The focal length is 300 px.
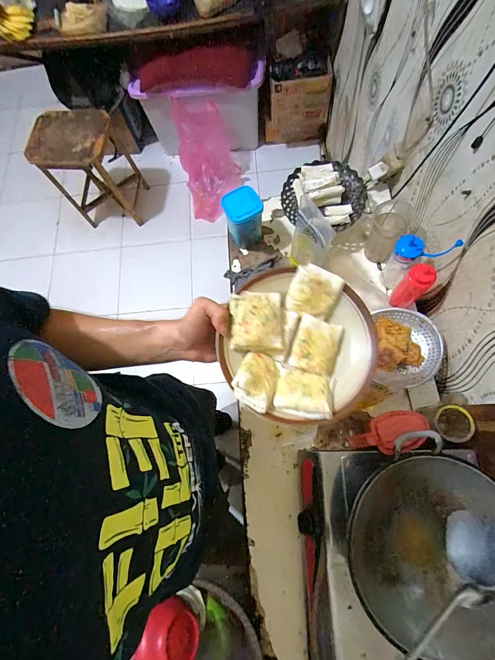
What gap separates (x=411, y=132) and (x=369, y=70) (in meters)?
0.419

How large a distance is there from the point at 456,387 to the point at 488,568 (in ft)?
1.333

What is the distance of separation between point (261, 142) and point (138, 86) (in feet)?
2.187

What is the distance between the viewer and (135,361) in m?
0.428

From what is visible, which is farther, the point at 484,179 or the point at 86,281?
the point at 86,281

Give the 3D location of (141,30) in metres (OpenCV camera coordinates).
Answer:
(-0.431, -1.224, 1.221)

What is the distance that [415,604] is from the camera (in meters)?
0.524

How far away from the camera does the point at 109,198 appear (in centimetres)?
166.0

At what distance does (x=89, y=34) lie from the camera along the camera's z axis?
1.222m

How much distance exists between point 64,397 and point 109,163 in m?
1.996

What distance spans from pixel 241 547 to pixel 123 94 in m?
1.885

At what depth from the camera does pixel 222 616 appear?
69.8 cm

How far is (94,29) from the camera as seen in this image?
1.225 meters

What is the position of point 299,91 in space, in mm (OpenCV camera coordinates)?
(243, -1110, 1393)

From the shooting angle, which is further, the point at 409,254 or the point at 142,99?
the point at 142,99

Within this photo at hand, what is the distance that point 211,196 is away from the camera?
158.7 centimetres

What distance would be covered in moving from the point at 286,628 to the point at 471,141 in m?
1.093

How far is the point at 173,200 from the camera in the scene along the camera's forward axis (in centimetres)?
170.2

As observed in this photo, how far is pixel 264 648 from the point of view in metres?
0.641

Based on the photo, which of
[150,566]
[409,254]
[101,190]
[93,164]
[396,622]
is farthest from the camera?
[101,190]

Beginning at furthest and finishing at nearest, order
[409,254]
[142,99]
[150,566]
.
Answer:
1. [142,99]
2. [409,254]
3. [150,566]

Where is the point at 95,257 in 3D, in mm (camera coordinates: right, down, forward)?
(-899, -427, 1765)
